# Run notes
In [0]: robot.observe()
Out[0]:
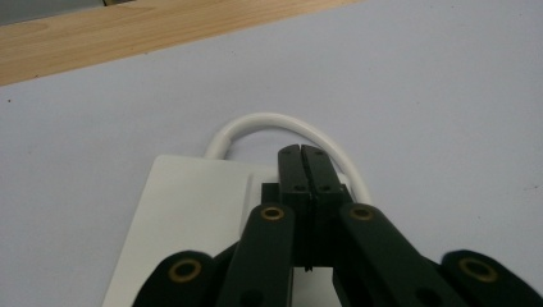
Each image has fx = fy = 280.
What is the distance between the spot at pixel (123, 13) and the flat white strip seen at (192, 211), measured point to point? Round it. 22 cm
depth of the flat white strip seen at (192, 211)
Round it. 11 cm
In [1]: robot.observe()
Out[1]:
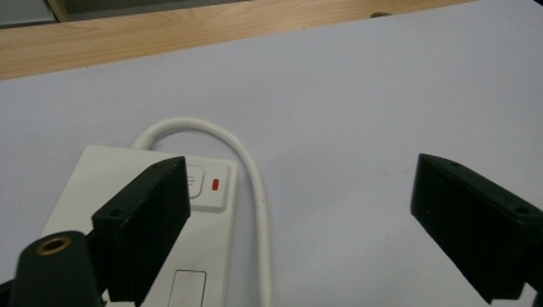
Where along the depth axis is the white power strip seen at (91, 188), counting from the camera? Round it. 14 cm
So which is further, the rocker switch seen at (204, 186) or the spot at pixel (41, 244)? the rocker switch seen at (204, 186)
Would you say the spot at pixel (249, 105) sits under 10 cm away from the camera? no
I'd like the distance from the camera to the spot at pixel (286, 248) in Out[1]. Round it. 16 cm
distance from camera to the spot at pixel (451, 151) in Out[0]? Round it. 16 cm
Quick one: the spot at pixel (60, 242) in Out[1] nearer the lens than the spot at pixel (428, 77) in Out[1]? yes
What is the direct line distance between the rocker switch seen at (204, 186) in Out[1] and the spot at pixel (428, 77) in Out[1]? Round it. 25 cm
